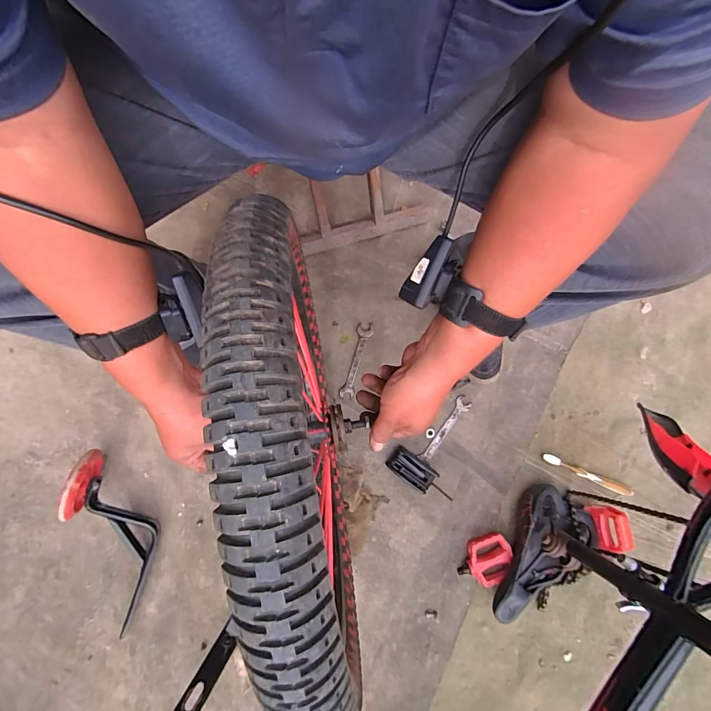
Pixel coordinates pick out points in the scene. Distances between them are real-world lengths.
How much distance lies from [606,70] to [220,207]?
0.72m

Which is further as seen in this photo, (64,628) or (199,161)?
(64,628)

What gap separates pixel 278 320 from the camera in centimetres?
20.9

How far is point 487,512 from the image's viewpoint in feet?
2.14

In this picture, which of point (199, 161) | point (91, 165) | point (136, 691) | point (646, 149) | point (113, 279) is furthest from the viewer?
point (136, 691)

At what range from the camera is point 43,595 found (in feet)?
2.03

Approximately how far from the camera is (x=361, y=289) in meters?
0.73

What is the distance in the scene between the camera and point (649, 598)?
15.84 inches

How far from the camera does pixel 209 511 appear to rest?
0.65 m

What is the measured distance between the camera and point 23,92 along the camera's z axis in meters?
0.19

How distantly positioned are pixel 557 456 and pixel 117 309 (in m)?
0.70

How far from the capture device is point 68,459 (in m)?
0.65

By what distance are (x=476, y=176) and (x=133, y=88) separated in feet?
0.98

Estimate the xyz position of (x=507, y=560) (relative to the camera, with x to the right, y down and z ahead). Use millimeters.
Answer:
(253, 340, 617)

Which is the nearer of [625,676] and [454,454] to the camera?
[625,676]

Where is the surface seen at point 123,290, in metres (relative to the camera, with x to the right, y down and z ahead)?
(-0.175, -0.049, 0.280)

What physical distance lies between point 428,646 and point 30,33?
81.2 centimetres

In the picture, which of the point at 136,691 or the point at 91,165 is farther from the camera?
the point at 136,691

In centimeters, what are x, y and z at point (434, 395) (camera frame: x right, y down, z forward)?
(7.7, 3.9, 36.0)

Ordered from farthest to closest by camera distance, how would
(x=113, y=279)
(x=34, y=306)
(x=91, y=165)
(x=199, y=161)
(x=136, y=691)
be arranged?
(x=136, y=691) > (x=199, y=161) > (x=34, y=306) > (x=113, y=279) > (x=91, y=165)

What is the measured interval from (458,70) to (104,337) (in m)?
0.30

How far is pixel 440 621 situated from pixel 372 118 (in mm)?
710

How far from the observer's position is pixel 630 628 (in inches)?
24.15
